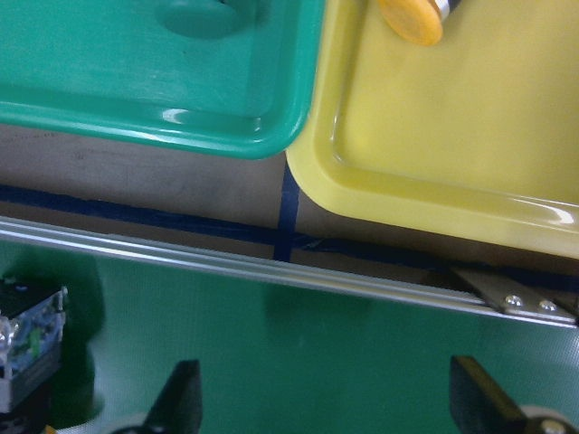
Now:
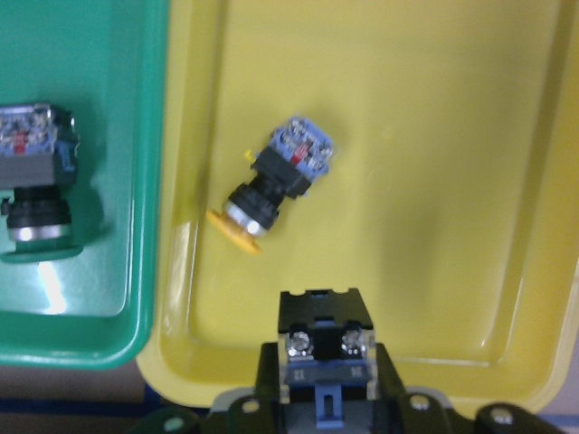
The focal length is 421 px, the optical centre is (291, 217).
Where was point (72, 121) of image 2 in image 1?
out of view
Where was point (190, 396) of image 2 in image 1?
[339, 205]
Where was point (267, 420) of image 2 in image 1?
on the gripper
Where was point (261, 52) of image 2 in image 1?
out of view
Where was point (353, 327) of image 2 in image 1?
moved
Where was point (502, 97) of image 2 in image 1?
out of view
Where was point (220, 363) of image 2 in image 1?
[369, 183]
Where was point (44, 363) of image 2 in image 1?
[189, 146]
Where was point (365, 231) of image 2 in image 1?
[554, 44]
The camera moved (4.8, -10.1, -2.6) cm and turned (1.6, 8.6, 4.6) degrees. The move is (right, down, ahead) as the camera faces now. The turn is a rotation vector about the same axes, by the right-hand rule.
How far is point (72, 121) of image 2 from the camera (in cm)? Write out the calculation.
In image 1: out of view, so can't triangulate
Depth ≈ 22.4 cm
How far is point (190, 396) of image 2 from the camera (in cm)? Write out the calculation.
In image 1: (339, 205)
Lens distortion: small
With the camera's turn undone = (339, 205) rotated by (-1.6, -8.6, -4.6) degrees = (275, 216)
Shift in y = 216 - 396 = -180 px
Pixels from centre = 216 - 217 = -1 px
Depth = (focal length * move down - pixels from centre * move ahead) / shift = (421 * (-10.1) - (-1) * (-2.6)) / (-180) = (-4252.1 - 2.6) / (-180) = -4254.7 / (-180) = 23.6 cm
